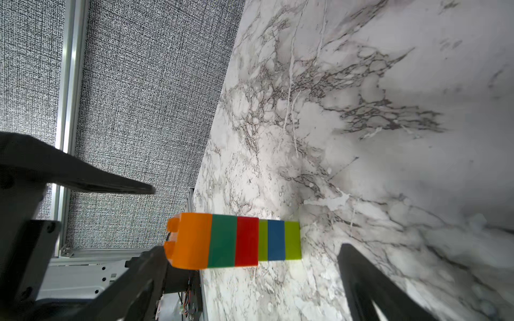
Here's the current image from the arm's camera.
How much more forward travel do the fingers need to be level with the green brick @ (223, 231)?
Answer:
The approach depth from the fingertips to the green brick @ (223, 231) is about 3.6 cm.
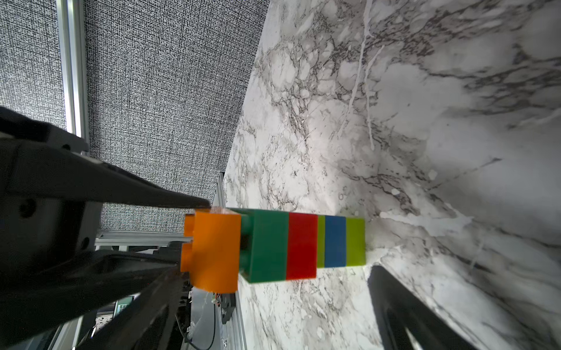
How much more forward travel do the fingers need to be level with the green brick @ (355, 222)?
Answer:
The approach depth from the fingertips to the green brick @ (355, 222) is about 5.0 cm.
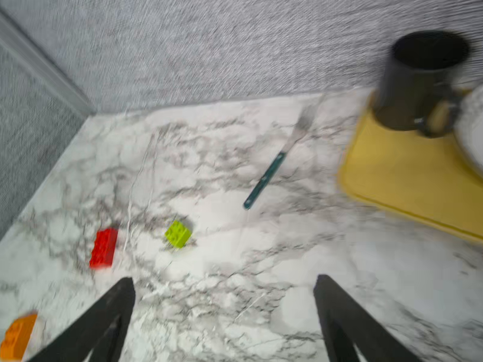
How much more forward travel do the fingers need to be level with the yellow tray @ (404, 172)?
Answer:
The approach depth from the fingertips to the yellow tray @ (404, 172) is about 19.5 cm.
